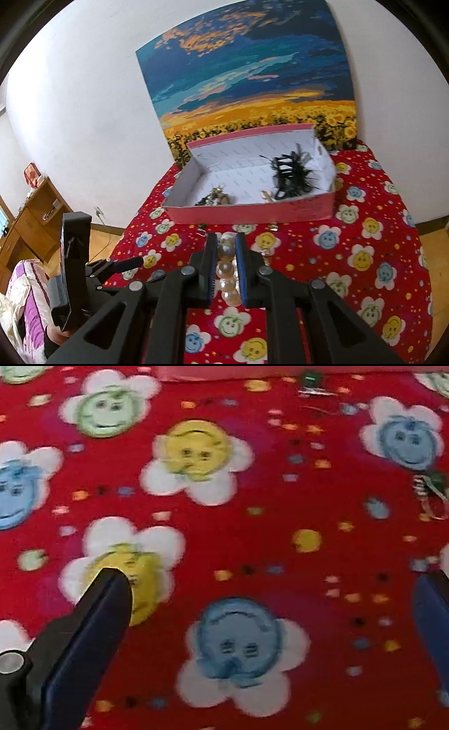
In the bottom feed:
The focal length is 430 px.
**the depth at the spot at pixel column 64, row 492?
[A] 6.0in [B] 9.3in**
A

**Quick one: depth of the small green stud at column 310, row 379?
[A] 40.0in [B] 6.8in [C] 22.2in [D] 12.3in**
B

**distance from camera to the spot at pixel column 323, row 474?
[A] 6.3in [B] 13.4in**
A

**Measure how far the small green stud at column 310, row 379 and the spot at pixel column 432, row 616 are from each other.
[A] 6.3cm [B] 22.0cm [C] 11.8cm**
C

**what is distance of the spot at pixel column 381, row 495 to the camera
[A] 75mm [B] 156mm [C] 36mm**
B

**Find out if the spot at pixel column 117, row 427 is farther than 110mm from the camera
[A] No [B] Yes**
B

